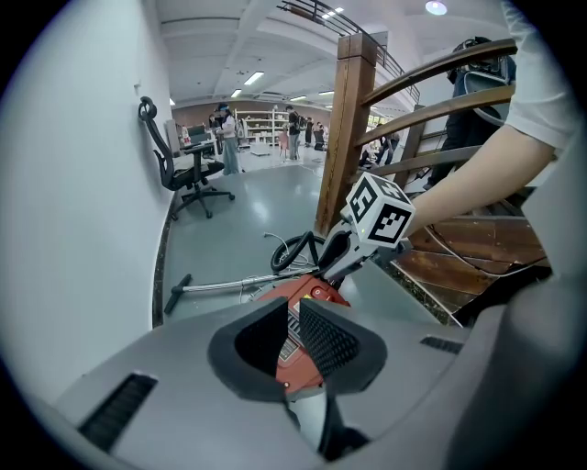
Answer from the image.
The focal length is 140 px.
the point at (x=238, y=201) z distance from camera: 151.9 centimeters
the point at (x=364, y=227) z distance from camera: 17.2 centimeters
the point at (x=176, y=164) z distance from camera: 90.5 centimeters
